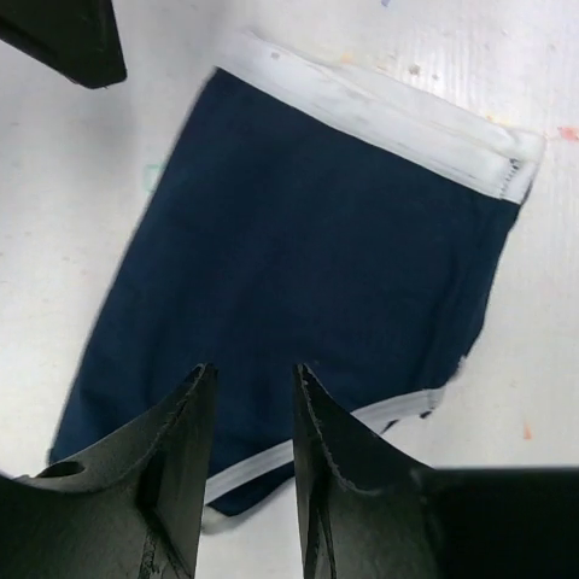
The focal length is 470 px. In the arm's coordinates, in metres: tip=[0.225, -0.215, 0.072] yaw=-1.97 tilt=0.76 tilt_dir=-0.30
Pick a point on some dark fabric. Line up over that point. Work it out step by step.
Dark fabric: at (290, 244)
Going straight down, the gripper lands at: (271, 341)
Error right in the image ≈ 0.008 m
Error up in the image ≈ 0.040 m
Image right, in the arm's axes = (cos(yaw), sin(yaw)) = (cos(-1.97), sin(-1.97)) = (-0.389, -0.921)
Image up, in the arm's axes = (-sin(yaw), cos(yaw)) = (0.921, -0.389)
Move = error right × image right + error up × image up = 0.008 × (-0.389, -0.921) + 0.040 × (0.921, -0.389) = (0.034, -0.023) m
Goal = tip + move = (0.225, -0.215) + (0.034, -0.023) = (0.259, -0.238) m
Distance to move = √(0.034² + (-0.023)²) = 0.041 m
Lined up before the move (within 0.02 m)? 0.041 ≥ 0.02, so no
